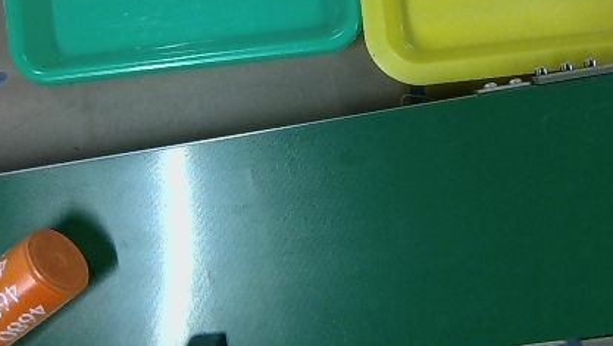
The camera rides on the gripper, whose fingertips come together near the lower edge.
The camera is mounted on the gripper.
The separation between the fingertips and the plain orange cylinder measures 33 cm.
